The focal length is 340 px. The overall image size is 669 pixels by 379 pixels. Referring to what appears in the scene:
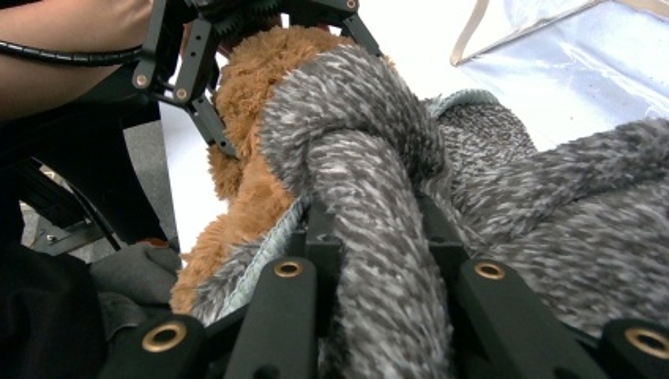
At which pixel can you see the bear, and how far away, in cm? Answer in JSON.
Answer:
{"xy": [243, 87], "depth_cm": 18.4}

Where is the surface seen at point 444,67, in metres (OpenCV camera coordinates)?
(0.115, -0.128, 0.357)

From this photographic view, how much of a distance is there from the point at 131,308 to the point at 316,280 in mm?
336

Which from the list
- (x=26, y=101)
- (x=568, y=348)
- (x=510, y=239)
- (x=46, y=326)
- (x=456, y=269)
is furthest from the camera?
(x=26, y=101)

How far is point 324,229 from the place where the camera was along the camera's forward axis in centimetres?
7.8

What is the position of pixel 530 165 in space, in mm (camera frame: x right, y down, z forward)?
(60, -7, 104)

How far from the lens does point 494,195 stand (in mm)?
104

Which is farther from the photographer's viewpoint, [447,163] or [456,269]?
[447,163]

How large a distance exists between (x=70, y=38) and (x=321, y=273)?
0.37m

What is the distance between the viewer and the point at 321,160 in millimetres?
87

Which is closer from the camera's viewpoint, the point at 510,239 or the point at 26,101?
the point at 510,239

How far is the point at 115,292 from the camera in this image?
352 millimetres

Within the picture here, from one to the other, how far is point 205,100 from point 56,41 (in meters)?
0.23

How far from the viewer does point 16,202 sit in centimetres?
114.5

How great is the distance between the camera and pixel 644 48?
0.31 meters

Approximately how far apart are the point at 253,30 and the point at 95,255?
4.233ft

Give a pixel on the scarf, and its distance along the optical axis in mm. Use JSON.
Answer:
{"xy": [347, 101], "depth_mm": 87}

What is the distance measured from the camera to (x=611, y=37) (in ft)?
1.09

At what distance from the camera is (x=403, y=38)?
404 mm
